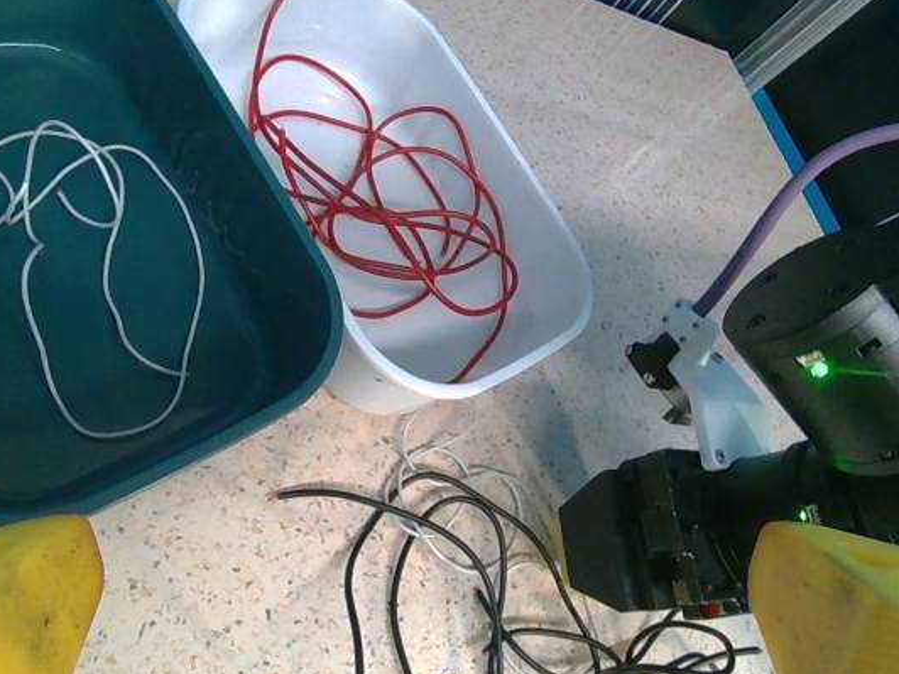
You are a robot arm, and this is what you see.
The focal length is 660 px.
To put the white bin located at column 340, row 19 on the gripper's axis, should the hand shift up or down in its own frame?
Up.
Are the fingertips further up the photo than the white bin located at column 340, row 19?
No.
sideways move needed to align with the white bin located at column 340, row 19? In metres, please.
Left 0.052 metres.
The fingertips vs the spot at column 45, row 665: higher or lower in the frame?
Higher.
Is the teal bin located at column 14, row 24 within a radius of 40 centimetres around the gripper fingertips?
Yes.
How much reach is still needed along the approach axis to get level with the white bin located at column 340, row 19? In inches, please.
Approximately 14.2 inches.
